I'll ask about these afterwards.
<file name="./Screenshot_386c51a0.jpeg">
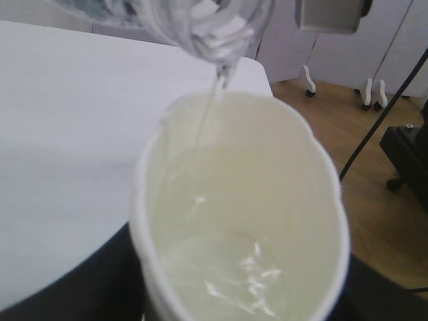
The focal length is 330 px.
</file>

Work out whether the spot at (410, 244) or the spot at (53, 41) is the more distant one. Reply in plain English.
Between the spot at (53, 41) and the spot at (410, 244), the one that lies farther from the camera is the spot at (410, 244).

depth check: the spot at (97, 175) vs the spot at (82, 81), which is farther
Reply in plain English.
Of the spot at (97, 175) and the spot at (82, 81), the one with the larger depth is the spot at (82, 81).

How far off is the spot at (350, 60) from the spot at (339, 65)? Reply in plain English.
The direct distance between the spot at (339, 65) and the spot at (350, 60) works out to 2.4in.

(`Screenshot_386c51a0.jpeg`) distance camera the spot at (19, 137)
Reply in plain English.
The camera sees the spot at (19, 137) at a depth of 11.7in.

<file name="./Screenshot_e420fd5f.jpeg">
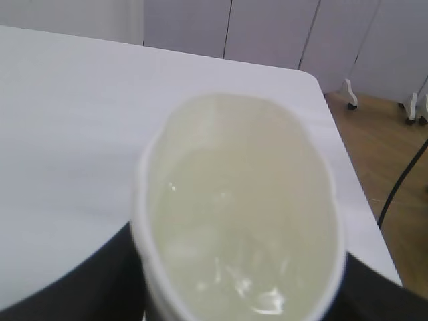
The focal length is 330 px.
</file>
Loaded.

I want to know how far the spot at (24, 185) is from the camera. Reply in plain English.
The distance between the camera and the spot at (24, 185) comes out to 10.4in.

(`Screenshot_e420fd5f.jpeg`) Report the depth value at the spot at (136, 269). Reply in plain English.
The spot at (136, 269) lies at roughly 3.4in from the camera.

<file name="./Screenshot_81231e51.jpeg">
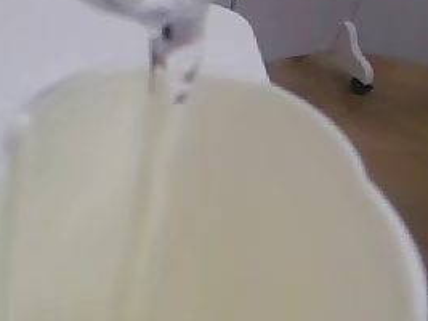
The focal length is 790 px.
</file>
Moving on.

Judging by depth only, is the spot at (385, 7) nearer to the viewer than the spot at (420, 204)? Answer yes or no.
No

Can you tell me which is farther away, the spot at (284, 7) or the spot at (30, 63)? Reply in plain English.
In this photo, of the spot at (284, 7) and the spot at (30, 63), the more distant one is the spot at (284, 7).

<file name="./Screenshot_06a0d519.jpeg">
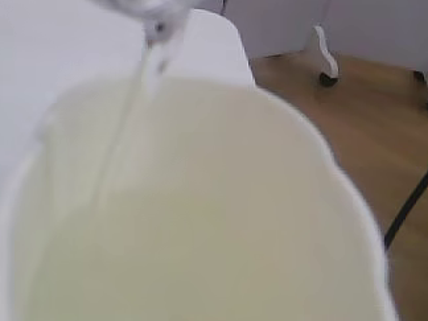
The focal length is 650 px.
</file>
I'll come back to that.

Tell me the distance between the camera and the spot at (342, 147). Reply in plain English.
The camera sees the spot at (342, 147) at a depth of 66.0in.

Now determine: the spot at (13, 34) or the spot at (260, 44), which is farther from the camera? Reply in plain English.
Depth comparison of the spot at (13, 34) and the spot at (260, 44): the farther is the spot at (260, 44).

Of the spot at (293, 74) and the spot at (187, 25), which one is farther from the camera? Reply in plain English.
Out of the spot at (187, 25) and the spot at (293, 74), the one further from the camera is the spot at (293, 74).

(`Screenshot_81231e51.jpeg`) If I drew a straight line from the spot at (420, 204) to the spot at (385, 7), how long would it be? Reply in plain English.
The spot at (385, 7) lies at a distance from the spot at (420, 204) of about 21.8in.

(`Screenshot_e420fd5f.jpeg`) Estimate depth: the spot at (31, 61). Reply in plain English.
The z-distance from the camera to the spot at (31, 61) is 16.6in.

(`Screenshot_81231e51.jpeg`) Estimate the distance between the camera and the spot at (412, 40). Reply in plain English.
The spot at (412, 40) lies at roughly 79.1in from the camera.

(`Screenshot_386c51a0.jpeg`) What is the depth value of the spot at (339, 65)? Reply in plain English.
The spot at (339, 65) lies at roughly 73.7in from the camera.

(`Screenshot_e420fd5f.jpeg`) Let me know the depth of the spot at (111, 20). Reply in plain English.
In camera coordinates, the spot at (111, 20) has a depth of 46.2in.

